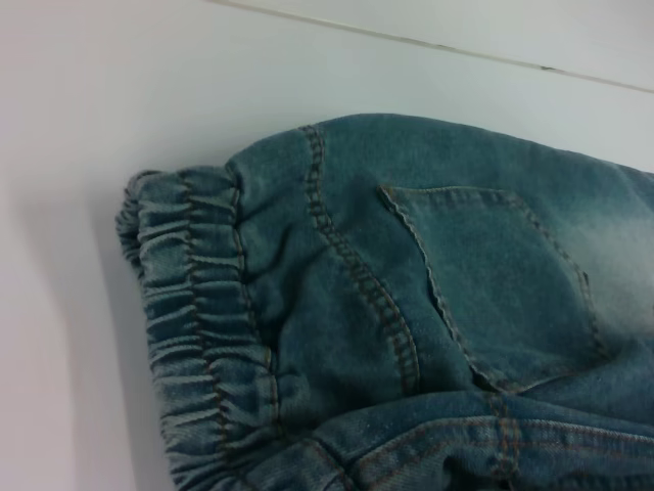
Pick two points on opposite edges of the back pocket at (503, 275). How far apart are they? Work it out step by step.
Real span ~ 11.0 cm
Edges: (461, 187), (552, 377)
Span in pixels = sqrt((552 - 461)**2 + (377 - 187)**2) = 211 px
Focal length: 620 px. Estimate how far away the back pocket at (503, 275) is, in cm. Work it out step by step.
Depth = focal length * real span / span in pixels = 620 * 11.0 / 211 = 32.3 cm
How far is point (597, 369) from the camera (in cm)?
28.9
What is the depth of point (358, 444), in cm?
21.4
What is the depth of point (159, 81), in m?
0.287
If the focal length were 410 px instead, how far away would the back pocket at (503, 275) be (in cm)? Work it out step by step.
Depth = focal length * real span / span in pixels = 410 * 11.0 / 211 = 21.4 cm
